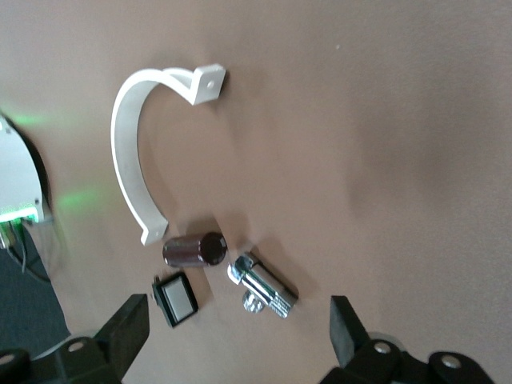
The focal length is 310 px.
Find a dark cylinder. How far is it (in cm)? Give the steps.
Pixel: (203, 250)
Endpoints: (192, 234), (196, 266)
Size in the image = sqrt((196 - 192)^2 + (266 - 234)^2) = 32 px
Real size: about 2.8 cm
Distance from the camera = focal length * real size / size in the image = 310 * 2.8 / 32 = 27.1 cm
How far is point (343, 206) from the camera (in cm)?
19.8
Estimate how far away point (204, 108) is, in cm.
24.7
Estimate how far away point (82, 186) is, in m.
0.437
